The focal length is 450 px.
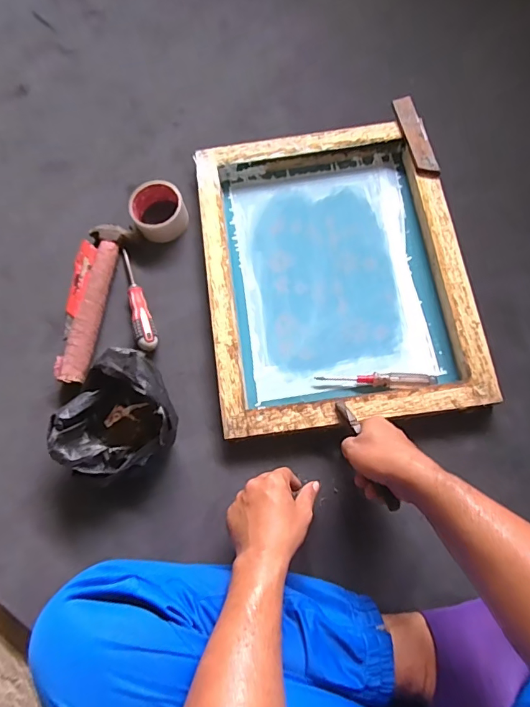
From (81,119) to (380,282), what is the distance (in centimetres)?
59.9

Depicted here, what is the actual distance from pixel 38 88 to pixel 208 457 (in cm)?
72.7

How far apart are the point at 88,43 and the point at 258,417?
75.8cm

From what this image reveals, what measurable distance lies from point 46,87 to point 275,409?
716 millimetres

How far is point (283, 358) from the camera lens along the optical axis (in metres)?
0.671

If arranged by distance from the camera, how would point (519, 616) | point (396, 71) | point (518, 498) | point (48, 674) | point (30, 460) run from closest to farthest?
1. point (519, 616)
2. point (48, 674)
3. point (518, 498)
4. point (30, 460)
5. point (396, 71)

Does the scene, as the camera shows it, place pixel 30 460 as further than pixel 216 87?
No

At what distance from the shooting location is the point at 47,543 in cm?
61.1

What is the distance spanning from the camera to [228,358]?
25.29 inches

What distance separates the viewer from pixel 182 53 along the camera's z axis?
0.820 meters

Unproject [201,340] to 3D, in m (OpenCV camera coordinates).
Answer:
(-0.099, -0.020, 0.700)

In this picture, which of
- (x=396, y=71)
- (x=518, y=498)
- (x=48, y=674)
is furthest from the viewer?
(x=396, y=71)

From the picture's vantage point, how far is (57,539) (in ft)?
2.004

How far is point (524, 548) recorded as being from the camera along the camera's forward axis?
1.217ft

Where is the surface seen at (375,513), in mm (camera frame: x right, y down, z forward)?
(147, 214, 601)

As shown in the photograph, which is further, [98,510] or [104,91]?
[104,91]

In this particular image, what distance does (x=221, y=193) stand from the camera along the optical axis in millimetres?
742

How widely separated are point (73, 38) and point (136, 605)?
3.105ft

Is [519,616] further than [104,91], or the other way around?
[104,91]

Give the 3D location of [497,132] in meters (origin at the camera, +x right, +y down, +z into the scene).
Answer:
(0.382, -0.361, 0.737)

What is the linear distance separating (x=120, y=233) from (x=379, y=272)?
0.412 meters

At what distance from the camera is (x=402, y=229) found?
0.714m

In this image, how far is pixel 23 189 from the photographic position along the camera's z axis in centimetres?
78.2
